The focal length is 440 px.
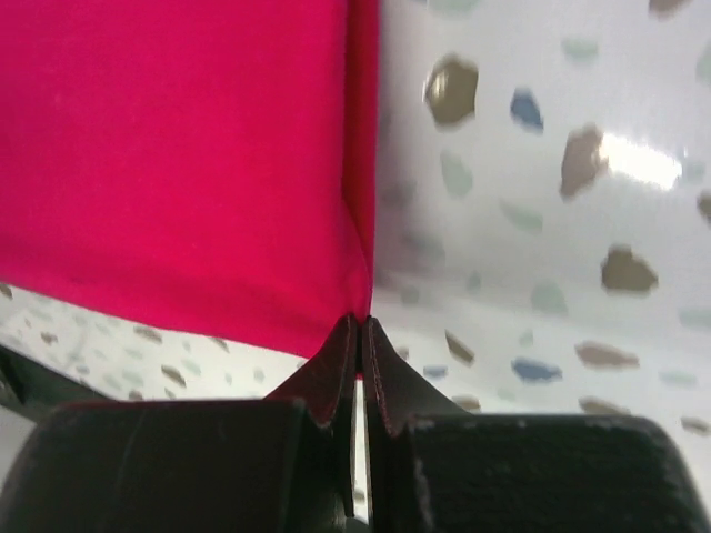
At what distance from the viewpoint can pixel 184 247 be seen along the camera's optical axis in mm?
161

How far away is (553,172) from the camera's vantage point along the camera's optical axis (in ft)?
0.406

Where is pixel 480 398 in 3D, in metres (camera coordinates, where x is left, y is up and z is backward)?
(-0.052, -0.056, -0.195)

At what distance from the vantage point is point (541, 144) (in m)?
0.120

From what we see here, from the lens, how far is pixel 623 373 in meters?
0.160

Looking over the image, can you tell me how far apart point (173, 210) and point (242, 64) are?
60 mm

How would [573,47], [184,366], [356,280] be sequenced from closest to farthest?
[573,47] → [356,280] → [184,366]

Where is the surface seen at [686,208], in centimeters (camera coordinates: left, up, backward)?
(-8.8, 1.8, -11.8)

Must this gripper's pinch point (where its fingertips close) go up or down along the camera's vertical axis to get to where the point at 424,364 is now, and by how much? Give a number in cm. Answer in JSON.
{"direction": "down", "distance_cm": 2.3}

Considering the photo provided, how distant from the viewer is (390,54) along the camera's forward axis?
0.389 ft

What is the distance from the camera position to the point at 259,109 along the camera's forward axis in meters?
0.125

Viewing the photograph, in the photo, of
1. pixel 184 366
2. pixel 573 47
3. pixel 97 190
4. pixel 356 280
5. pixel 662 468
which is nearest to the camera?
pixel 662 468

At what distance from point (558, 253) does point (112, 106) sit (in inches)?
5.96

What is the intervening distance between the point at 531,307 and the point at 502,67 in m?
0.082

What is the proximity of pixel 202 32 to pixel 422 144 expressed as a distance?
0.069 metres

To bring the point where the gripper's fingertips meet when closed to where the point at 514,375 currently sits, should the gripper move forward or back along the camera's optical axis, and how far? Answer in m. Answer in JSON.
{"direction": "forward", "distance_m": 0.030}

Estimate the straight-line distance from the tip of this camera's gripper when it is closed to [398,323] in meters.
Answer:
0.037

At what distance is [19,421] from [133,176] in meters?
0.453

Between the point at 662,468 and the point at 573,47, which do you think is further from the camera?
the point at 573,47

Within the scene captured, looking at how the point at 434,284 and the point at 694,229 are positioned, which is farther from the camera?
the point at 434,284

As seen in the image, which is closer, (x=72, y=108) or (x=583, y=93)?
(x=583, y=93)

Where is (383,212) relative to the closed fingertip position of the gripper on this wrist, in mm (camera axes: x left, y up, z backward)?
(-8, 39, -1)

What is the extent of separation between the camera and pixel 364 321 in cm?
13.7

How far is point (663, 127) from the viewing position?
10.8cm

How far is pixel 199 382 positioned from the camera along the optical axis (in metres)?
0.275

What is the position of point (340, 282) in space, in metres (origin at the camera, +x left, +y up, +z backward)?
(0.008, -0.003, -0.143)

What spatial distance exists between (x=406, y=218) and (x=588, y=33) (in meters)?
0.072
